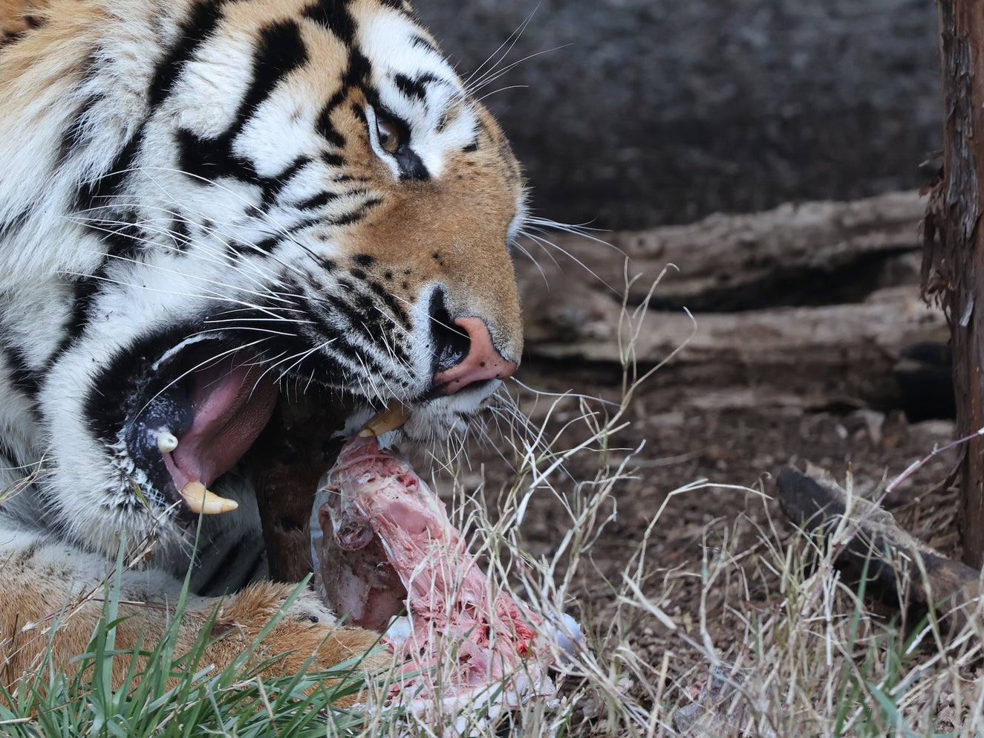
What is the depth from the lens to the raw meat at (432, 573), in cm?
666.8
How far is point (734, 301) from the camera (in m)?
7.456
